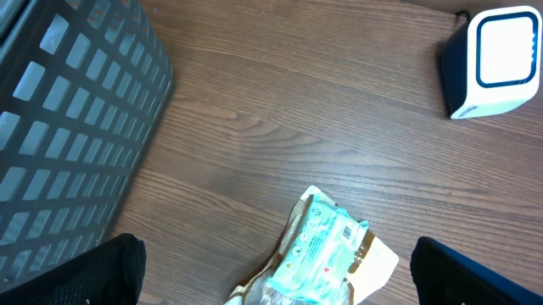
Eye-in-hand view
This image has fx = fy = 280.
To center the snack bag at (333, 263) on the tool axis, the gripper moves 0.073 m right and 0.195 m down.
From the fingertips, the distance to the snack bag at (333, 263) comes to 0.269 m.
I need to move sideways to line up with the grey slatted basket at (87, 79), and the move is 0.156 m left.
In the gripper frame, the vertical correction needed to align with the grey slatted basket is 0.027 m up.
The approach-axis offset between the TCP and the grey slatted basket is 0.163 m.
